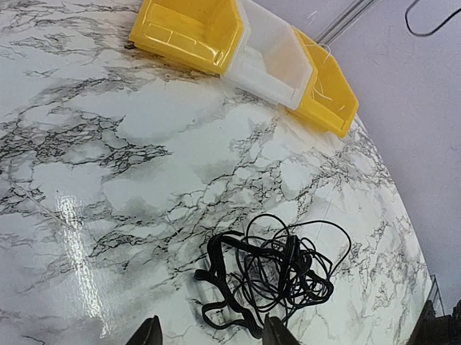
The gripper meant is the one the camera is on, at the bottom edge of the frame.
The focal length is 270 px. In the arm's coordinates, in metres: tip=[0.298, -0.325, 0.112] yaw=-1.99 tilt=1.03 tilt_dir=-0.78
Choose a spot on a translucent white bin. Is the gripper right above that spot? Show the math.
Translucent white bin: pixel (270, 65)
Spot straight below the gripper: (139, 325)
Gap right in the image ≈ 0.169 m
Gap up in the image ≈ 0.389 m
Image right, in the arm's axes = (cos(yaw), sin(yaw)) = (cos(-1.99), sin(-1.99)) = (-0.407, -0.913)
Image up, in the arm's axes = (-sin(yaw), cos(yaw)) = (0.913, -0.407)
Move = gap right × image right + gap up × image up = 0.169 × (-0.407, -0.913) + 0.389 × (0.913, -0.407) = (0.286, -0.313) m
Goal = tip + move = (0.298, -0.325) + (0.286, -0.313) = (0.584, -0.638) m
Distance to move = √(0.286² + (-0.313)²) = 0.424 m
Lined up (within 0.02 m)? 0.424 ≥ 0.02, so no
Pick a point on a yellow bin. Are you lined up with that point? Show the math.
Yellow bin: pixel (194, 29)
Spot straight below the gripper: (139, 325)
Gap right in the image ≈ 0.031 m
Gap up in the image ≈ 0.400 m
Image right, in the arm's axes = (cos(yaw), sin(yaw)) = (cos(-1.99), sin(-1.99)) = (-0.407, -0.913)
Image up, in the arm's axes = (-sin(yaw), cos(yaw)) = (0.913, -0.407)
Move = gap right × image right + gap up × image up = 0.031 × (-0.407, -0.913) + 0.400 × (0.913, -0.407) = (0.353, -0.191) m
Goal = tip + move = (0.298, -0.325) + (0.353, -0.191) = (0.651, -0.516) m
Distance to move = √(0.353² + (-0.191)²) = 0.401 m
Lined up (within 0.02 m)? 0.401 ≥ 0.02, so no
